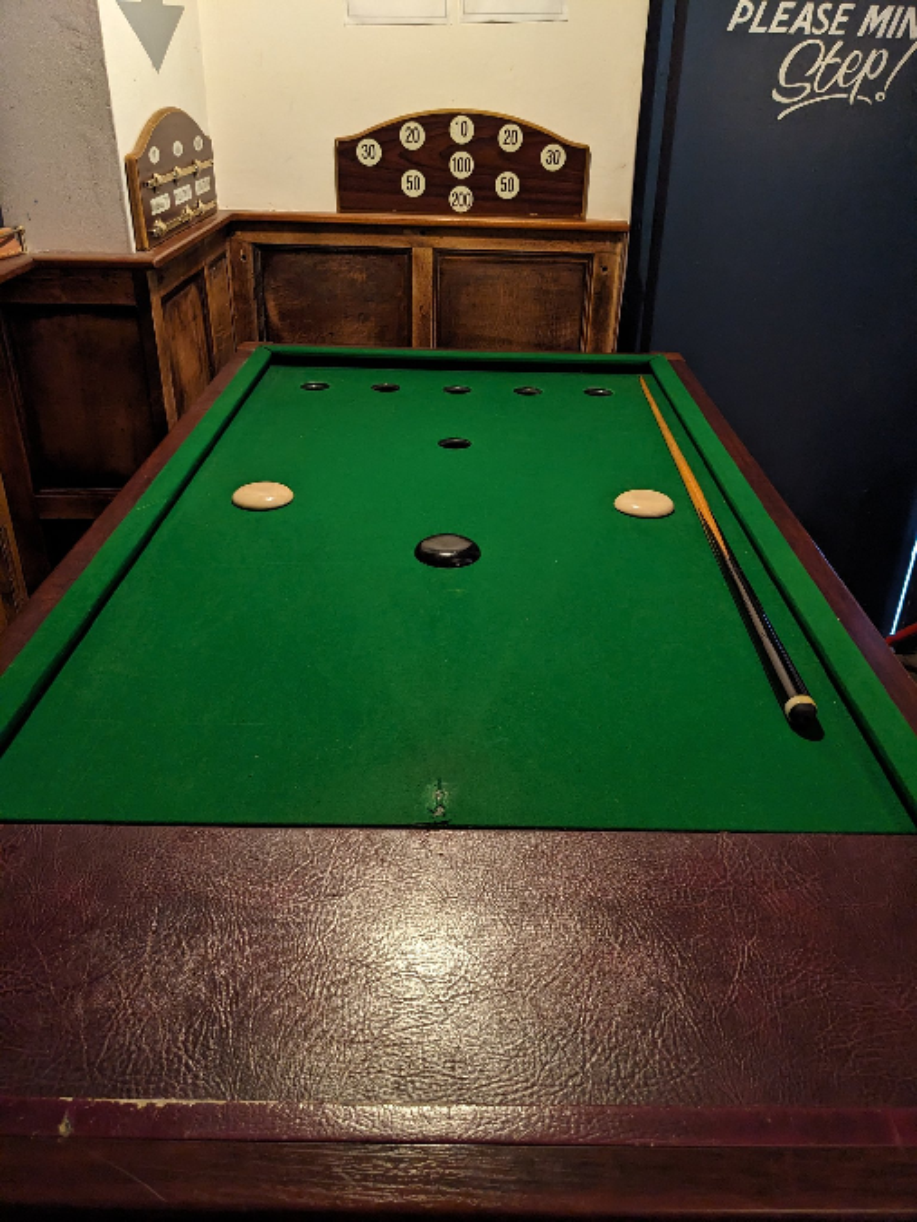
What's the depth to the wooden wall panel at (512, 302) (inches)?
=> 120.5 inches
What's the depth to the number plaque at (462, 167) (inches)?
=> 116.9 inches
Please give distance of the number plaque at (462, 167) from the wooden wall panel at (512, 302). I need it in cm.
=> 35.0 centimetres
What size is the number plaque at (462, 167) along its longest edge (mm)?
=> 623 millimetres
